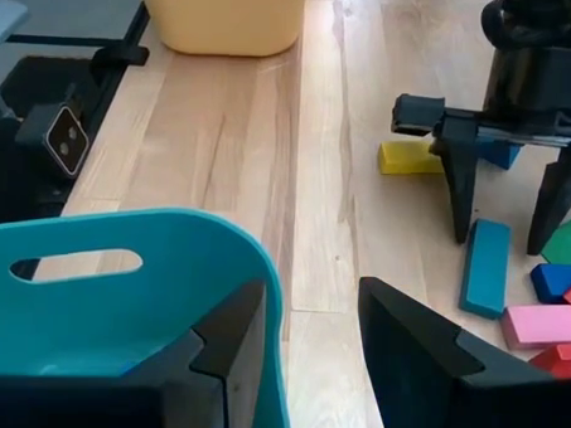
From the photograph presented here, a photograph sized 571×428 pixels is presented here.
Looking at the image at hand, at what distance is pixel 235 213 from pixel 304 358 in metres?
0.124

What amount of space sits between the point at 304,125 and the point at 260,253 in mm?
243

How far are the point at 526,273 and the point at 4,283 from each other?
0.324 m

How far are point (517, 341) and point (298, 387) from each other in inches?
5.47

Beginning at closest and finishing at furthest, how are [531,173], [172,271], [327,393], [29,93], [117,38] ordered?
[172,271]
[327,393]
[531,173]
[29,93]
[117,38]

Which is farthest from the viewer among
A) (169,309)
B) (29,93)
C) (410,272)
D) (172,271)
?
(29,93)

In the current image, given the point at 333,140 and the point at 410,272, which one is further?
the point at 333,140

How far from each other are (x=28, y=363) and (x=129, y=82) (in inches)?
11.54

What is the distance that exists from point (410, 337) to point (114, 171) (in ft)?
1.073

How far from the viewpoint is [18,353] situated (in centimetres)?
22.3

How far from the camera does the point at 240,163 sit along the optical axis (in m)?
0.353

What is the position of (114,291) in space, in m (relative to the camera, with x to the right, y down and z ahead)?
(-0.090, 0.040, 0.208)

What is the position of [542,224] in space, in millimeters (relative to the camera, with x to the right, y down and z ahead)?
(179, 8, 288)

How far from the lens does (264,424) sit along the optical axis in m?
0.199

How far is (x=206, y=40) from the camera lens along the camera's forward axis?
1.386ft

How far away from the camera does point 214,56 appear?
1.462 ft

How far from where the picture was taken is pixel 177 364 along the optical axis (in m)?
0.060

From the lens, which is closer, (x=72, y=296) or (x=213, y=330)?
(x=213, y=330)

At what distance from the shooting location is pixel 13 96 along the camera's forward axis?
0.408 m

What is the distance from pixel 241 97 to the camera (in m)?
0.405

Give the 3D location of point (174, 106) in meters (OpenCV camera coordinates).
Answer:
(-0.109, -0.106, 0.396)

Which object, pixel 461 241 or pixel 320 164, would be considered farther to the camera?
pixel 320 164

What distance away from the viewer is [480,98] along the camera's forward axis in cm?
40.7
